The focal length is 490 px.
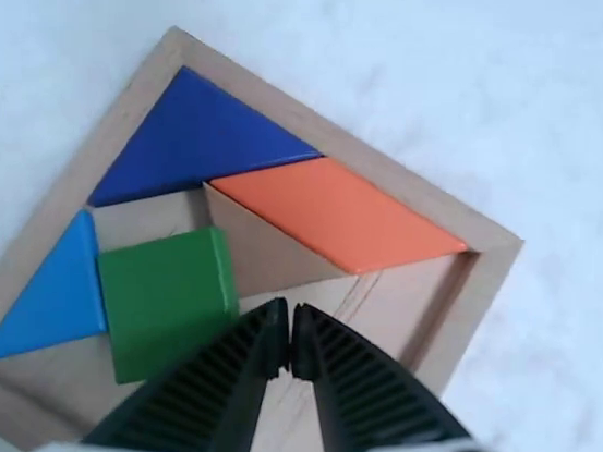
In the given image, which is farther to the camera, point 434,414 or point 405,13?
point 405,13

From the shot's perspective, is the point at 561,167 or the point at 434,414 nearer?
the point at 434,414

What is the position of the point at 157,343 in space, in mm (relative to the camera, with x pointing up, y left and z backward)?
(-30, 37, -126)

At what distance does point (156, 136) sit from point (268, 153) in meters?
0.03

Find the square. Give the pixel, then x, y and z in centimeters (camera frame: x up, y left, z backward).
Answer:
(164, 300), at (-1.9, 3.6, -12.8)

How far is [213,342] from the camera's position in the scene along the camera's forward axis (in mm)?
105

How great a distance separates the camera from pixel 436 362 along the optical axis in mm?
132

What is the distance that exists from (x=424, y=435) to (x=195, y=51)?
0.12m

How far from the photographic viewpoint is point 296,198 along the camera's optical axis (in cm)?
13.7

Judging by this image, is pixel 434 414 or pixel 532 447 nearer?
pixel 434 414

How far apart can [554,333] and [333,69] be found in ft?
0.33

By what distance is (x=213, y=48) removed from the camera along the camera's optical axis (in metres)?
0.14

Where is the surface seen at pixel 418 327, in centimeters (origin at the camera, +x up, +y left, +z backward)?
(-2.9, -3.3, -13.8)

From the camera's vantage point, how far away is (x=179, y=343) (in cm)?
12.6

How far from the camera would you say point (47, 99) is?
14.5 cm

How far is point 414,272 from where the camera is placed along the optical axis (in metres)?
0.14

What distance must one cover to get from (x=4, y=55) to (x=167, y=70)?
0.158 feet

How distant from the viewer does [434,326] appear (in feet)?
0.45
